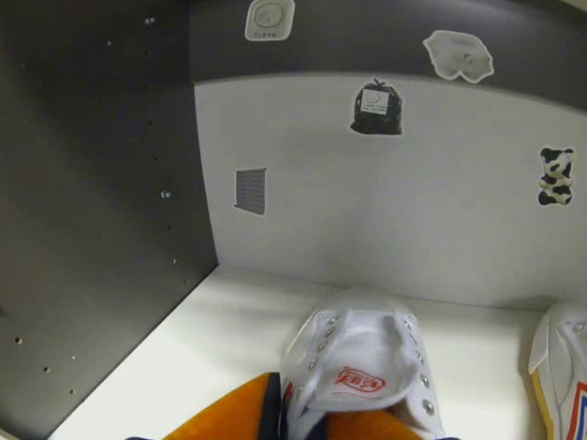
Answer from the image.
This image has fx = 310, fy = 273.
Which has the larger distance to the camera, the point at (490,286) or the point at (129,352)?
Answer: The point at (490,286)
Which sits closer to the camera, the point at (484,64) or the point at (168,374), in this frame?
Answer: The point at (484,64)
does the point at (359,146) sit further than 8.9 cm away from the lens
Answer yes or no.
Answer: Yes
